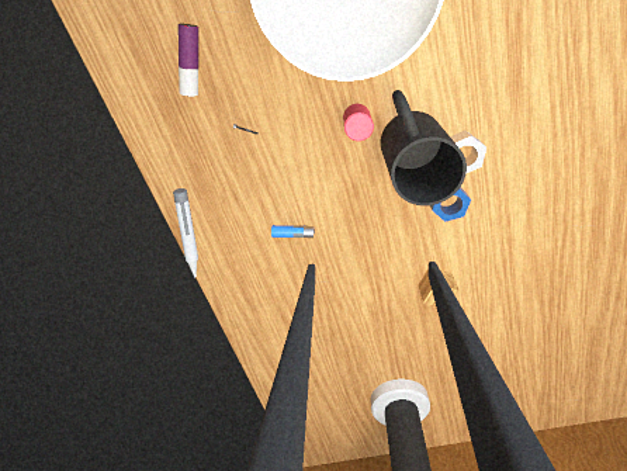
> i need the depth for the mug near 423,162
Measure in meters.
0.427
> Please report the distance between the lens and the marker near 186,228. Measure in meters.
0.472
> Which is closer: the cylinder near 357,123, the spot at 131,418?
cylinder near 357,123
